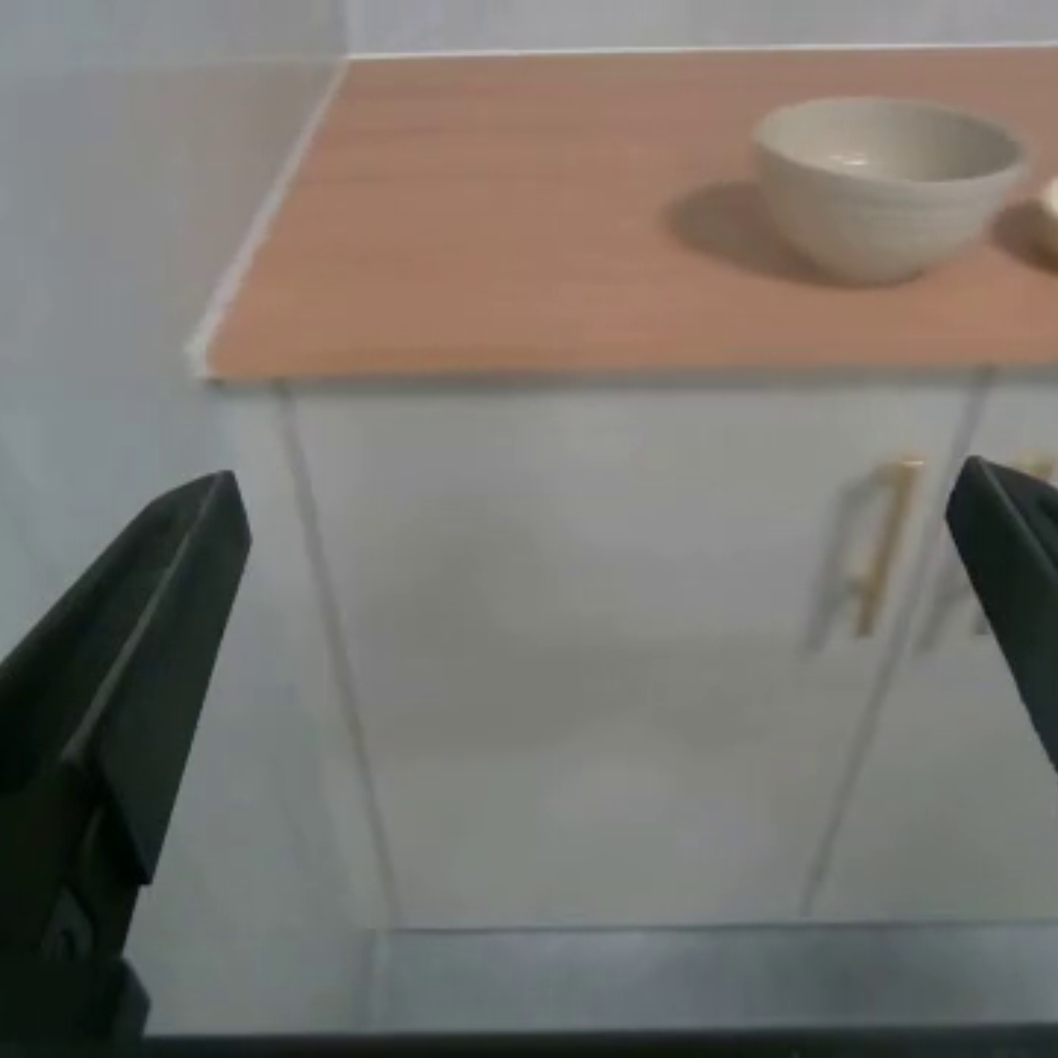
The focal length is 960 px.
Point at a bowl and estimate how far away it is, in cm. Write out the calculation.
Location: (844, 180)
Edges: (762, 191), (1009, 191)
Apparent size = 1009 − 762 = 247 px
Real size ≈ 12.7 cm
Distance from the camera = focal length × real size / apparent size = 960 × 12.7 / 247 = 49.4 cm
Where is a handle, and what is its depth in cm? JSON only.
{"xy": [903, 471], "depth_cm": 56.6}
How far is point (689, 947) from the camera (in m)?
1.011
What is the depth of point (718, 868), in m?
0.914
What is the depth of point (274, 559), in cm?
59.8
